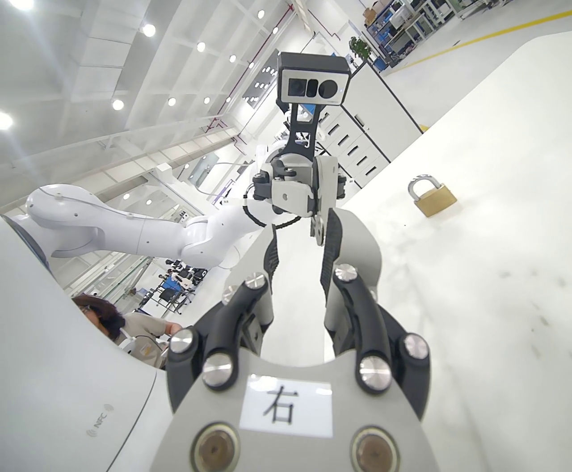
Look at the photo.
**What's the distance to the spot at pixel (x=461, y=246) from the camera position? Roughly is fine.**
Estimated at 25 cm.

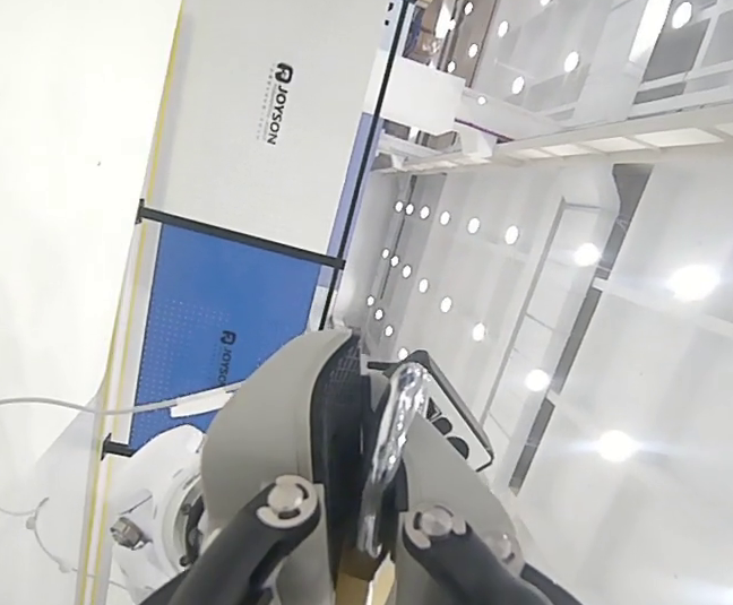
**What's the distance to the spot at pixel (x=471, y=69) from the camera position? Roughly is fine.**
Estimated at 1069 cm.

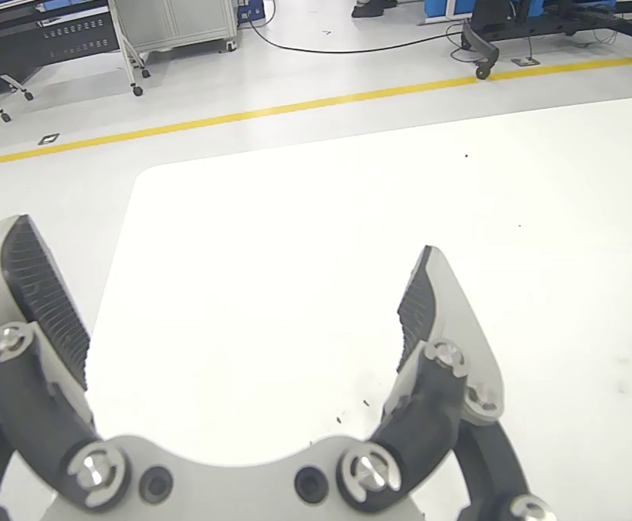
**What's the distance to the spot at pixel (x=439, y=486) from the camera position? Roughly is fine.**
Estimated at 25 cm.

